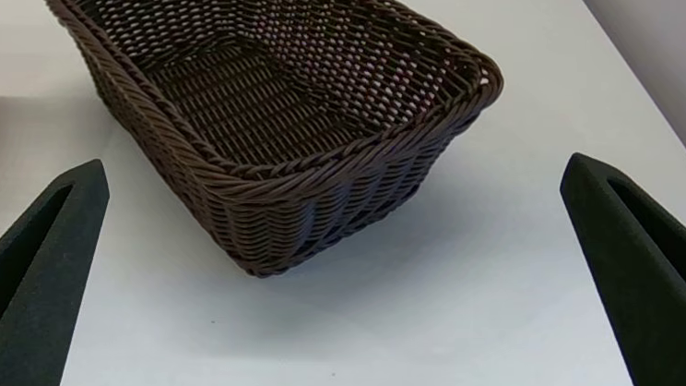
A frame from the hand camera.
**Range to the dark basket at <263, 92> in centimeters?**
around 45.8 cm

**What depth does the camera see pixel <512, 130> at in centimeters?**
around 45.2 cm

**Can you tell how far pixel <395, 313> is from the camera in centimeters?**
around 32.4 cm

**Length of the straight line joining the dark basket at <263, 92> and pixel <395, 313> in centimeters?**
around 21.4 cm

